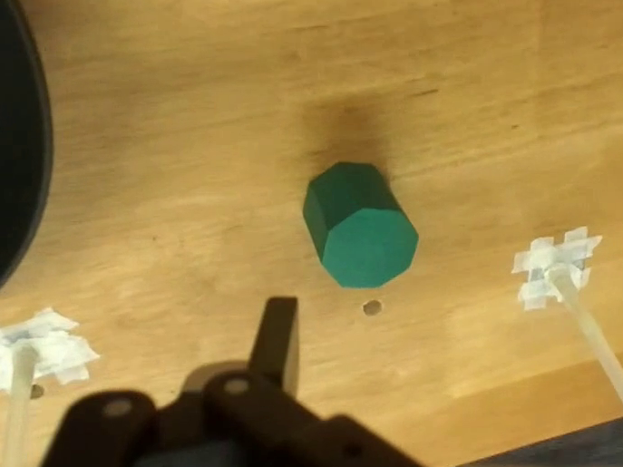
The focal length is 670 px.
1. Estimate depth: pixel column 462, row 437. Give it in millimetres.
404 mm
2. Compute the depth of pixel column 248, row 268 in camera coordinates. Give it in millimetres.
296 mm
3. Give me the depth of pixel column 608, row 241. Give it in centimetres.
34 cm
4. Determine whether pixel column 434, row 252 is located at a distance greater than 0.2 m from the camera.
Yes
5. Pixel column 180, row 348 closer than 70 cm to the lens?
Yes
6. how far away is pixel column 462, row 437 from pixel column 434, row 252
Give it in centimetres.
15 cm
